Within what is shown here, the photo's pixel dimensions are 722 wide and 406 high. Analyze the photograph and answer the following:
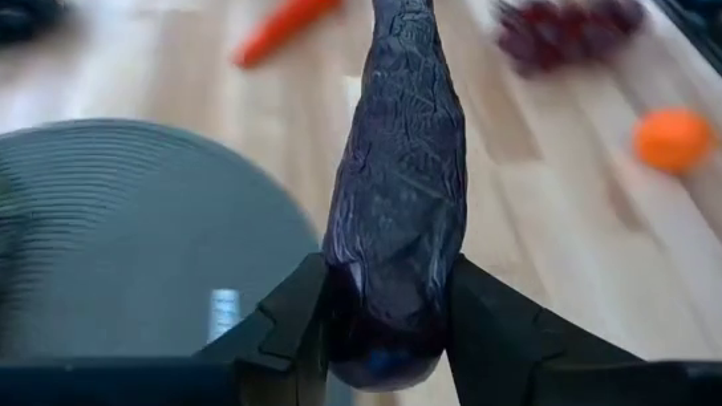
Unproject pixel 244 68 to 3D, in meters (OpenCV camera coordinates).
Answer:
(-0.098, -0.113, 0.358)

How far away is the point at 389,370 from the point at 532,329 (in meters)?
0.035

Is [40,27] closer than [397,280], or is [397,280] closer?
[397,280]

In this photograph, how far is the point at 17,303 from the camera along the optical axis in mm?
241

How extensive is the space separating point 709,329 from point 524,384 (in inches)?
9.93

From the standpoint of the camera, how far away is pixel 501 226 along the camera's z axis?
0.278m

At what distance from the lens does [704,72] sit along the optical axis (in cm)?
36.4

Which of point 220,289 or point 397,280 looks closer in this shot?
point 397,280

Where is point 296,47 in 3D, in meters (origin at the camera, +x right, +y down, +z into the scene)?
(-0.057, -0.137, 0.375)

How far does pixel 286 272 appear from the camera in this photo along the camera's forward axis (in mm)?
256

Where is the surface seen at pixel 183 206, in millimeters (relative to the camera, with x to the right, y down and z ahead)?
(-116, 2, 279)

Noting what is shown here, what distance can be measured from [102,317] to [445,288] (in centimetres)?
22.3

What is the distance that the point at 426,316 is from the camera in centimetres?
9.0

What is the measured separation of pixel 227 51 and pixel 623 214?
0.332 meters

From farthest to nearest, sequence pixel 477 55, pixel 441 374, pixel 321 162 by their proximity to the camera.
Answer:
pixel 477 55 → pixel 321 162 → pixel 441 374

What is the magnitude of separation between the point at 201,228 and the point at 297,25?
212 millimetres

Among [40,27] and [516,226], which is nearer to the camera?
[516,226]

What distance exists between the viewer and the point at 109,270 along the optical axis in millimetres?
254

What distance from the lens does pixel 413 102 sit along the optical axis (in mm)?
114

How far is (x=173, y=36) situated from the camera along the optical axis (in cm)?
38.0

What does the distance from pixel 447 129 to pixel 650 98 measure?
0.322 meters

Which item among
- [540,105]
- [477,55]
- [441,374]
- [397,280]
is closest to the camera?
[397,280]

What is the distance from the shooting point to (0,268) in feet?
0.825
